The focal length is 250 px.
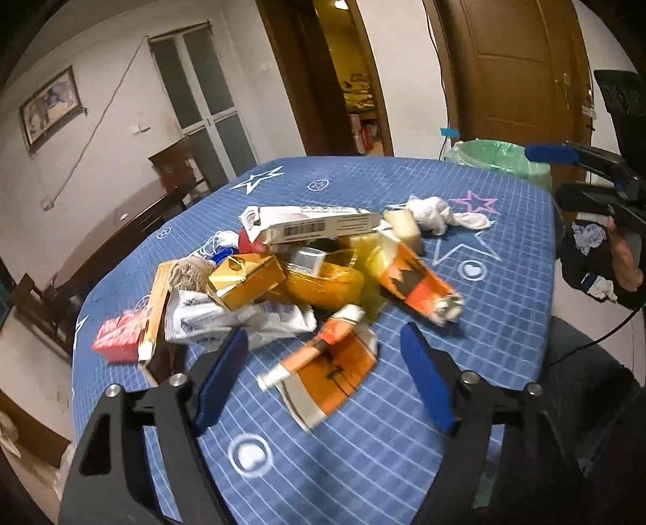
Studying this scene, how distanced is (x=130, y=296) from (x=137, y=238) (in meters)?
0.661

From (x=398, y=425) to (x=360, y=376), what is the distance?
0.045m

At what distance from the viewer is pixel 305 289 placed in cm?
17.9

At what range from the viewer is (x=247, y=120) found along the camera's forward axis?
2.115 metres

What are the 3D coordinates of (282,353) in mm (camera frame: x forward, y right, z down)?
(202, -37, 74)

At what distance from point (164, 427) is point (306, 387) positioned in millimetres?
107

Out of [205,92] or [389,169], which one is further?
[205,92]

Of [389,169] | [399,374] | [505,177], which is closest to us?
[399,374]

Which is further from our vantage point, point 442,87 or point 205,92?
point 205,92

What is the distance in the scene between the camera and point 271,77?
5.590 ft

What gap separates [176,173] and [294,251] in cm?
163.9

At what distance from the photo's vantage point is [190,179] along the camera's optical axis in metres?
1.109

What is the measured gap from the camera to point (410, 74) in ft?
3.498

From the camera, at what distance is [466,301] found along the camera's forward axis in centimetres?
19.0

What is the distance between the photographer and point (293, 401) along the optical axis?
141 mm

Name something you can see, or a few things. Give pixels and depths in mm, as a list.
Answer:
- flattened orange carton (327, 360): 151 mm

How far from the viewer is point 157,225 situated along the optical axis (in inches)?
34.89

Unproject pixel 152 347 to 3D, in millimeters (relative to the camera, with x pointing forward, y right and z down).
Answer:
(174, -154, 71)
